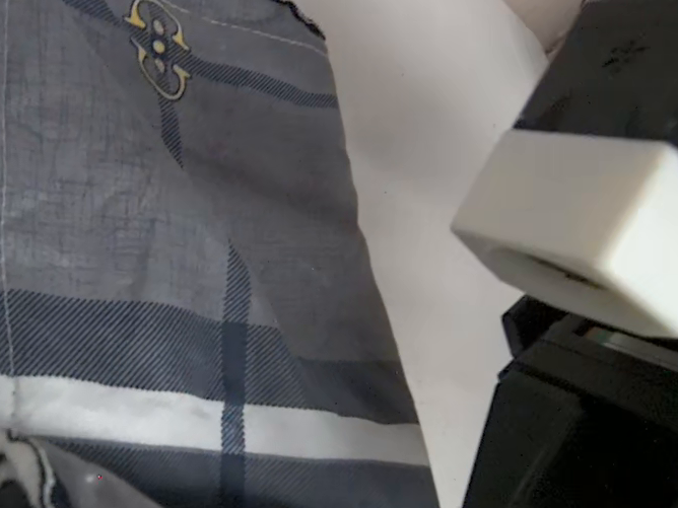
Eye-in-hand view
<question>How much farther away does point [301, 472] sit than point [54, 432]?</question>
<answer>About 52 millimetres.</answer>
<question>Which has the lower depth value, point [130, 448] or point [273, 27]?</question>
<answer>Should be point [130, 448].</answer>
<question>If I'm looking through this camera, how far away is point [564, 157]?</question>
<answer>120 millimetres or so.</answer>
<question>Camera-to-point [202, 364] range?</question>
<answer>Approximately 172 millimetres.</answer>
